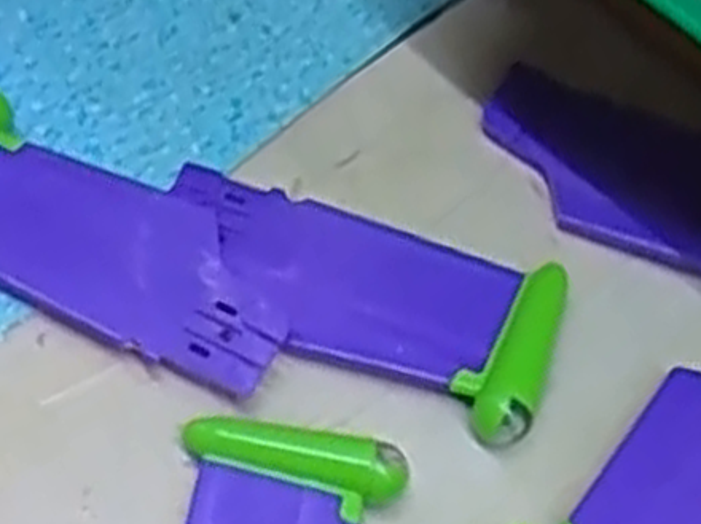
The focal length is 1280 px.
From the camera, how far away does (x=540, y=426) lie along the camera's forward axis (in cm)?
27.4

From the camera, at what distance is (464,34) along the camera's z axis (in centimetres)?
33.1

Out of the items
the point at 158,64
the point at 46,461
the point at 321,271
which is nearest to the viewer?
the point at 46,461

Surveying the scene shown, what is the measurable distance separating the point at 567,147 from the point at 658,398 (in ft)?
0.221

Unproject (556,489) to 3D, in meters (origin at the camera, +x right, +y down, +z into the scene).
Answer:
(0.042, 0.047, 0.267)

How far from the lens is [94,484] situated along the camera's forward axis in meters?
0.250

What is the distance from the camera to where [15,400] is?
260 mm

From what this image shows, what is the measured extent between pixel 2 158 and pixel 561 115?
0.435ft

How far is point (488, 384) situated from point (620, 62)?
9.7 cm

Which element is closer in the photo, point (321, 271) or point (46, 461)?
point (46, 461)

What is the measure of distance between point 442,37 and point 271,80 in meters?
0.047

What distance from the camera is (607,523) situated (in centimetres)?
25.7

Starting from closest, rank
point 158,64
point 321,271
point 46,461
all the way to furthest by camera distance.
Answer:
point 46,461, point 321,271, point 158,64

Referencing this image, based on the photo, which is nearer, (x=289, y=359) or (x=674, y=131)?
(x=289, y=359)

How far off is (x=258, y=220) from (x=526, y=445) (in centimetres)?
7.6

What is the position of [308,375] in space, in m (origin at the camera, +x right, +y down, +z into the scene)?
(-0.009, 0.024, 0.269)

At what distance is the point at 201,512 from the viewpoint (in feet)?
0.810

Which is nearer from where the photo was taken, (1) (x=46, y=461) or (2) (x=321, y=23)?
(1) (x=46, y=461)

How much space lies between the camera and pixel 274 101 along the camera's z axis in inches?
12.20

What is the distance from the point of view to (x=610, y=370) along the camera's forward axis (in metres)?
0.284

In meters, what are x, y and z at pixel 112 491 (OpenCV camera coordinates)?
(-0.047, 0.046, 0.250)

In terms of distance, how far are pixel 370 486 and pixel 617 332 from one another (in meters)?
0.073

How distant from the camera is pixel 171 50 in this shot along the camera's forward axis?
0.313 metres
